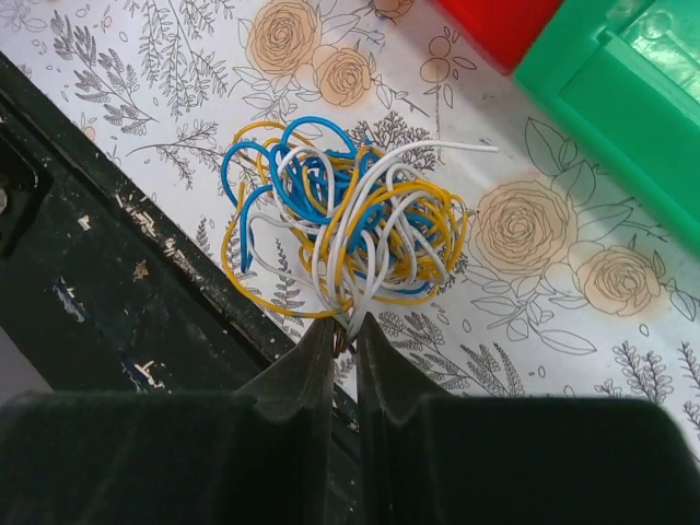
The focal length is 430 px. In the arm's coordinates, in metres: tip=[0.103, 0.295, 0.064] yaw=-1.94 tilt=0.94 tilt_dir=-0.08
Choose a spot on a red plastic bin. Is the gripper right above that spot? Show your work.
Red plastic bin: pixel (501, 27)
Going straight down, the gripper lands at: (346, 322)
Gap right in the picture ≈ 0.051 m
Gap up in the picture ≈ 0.096 m
Picture right, in the arm's axes = (cos(yaw), sin(yaw)) = (cos(-1.94), sin(-1.94)) = (-0.361, -0.933)
Picture up, in the arm's axes = (-sin(yaw), cos(yaw)) = (0.933, -0.361)
Move = gap right × picture right + gap up × picture up = 0.051 × (-0.361, -0.933) + 0.096 × (0.933, -0.361) = (0.071, -0.082) m
Goal = tip + move = (0.103, 0.295) + (0.071, -0.082) = (0.174, 0.213) m
Distance to move = √(0.071² + (-0.082)²) = 0.108 m
Lined up (within 0.02 m)? 0.108 ≥ 0.02, so no
